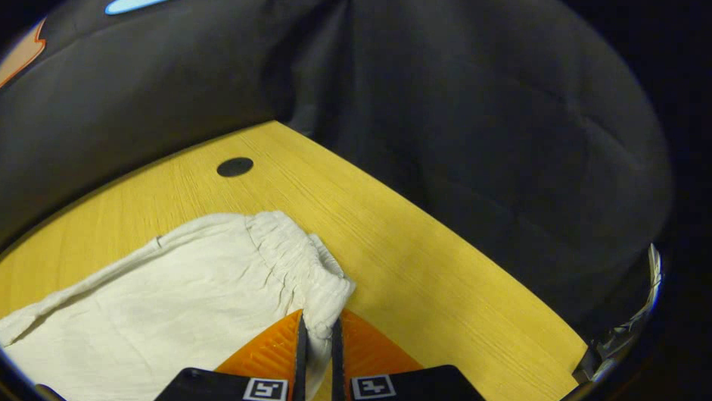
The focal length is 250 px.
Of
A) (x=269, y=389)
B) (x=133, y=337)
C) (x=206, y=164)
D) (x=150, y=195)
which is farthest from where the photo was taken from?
(x=206, y=164)

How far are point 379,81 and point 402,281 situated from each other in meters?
0.46

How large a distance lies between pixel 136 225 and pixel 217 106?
0.25 meters

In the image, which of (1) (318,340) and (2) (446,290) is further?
(2) (446,290)

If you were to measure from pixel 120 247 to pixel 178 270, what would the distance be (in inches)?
4.42

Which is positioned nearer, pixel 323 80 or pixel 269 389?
pixel 269 389

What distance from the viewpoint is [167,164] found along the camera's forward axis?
0.30m

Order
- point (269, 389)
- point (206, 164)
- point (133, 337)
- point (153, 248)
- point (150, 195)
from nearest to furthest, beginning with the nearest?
1. point (269, 389)
2. point (133, 337)
3. point (153, 248)
4. point (150, 195)
5. point (206, 164)

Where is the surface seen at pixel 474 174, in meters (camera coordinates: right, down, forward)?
(0.238, -0.059, 0.441)

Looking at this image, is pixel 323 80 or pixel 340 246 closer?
pixel 340 246

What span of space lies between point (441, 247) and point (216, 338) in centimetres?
21.8

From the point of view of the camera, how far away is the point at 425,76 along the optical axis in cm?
41.9

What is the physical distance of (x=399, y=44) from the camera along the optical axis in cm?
40.9

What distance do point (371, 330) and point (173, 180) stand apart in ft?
1.07

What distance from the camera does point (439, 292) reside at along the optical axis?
18.8 centimetres

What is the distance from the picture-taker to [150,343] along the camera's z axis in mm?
96

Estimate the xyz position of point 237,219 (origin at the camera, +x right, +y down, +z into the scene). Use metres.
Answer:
(-0.109, 0.019, 0.204)

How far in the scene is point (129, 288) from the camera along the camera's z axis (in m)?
0.13

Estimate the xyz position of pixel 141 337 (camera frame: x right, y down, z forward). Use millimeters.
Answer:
(-155, 117, 96)

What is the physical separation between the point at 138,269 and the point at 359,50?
559 millimetres

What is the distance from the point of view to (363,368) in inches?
2.89

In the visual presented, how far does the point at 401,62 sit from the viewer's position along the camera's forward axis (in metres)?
0.43

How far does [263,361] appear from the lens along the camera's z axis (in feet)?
0.24
